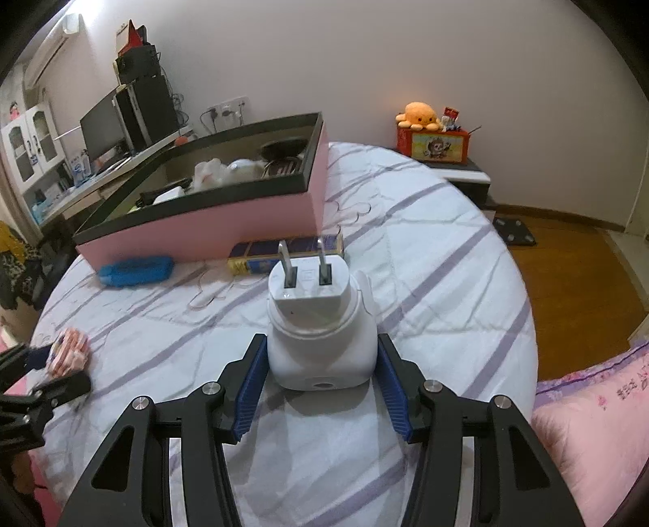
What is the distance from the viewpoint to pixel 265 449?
8.8 centimetres

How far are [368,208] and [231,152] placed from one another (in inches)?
10.14

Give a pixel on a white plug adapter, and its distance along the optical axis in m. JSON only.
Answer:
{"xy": [321, 324], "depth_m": 0.084}

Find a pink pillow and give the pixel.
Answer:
(588, 426)

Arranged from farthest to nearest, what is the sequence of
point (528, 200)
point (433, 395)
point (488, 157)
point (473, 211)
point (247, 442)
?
point (528, 200) > point (488, 157) > point (473, 211) > point (247, 442) > point (433, 395)

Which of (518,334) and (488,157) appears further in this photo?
(488,157)

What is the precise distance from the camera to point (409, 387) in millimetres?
74

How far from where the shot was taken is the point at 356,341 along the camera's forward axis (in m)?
0.091

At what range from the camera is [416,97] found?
921mm

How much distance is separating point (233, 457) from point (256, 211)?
0.143m

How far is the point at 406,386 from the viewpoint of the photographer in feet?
0.245

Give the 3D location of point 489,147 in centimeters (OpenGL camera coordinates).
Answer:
(95.9, 73.3, -102.5)

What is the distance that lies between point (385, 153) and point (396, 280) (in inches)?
8.61

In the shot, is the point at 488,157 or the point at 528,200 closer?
the point at 488,157

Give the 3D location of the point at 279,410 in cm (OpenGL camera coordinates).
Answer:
(-1.8, -6.0, -10.1)

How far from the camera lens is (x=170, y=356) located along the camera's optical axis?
0.130 metres

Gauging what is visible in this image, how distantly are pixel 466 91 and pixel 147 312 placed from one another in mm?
1467

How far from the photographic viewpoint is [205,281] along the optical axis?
17.1 cm

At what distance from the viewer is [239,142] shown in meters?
0.323
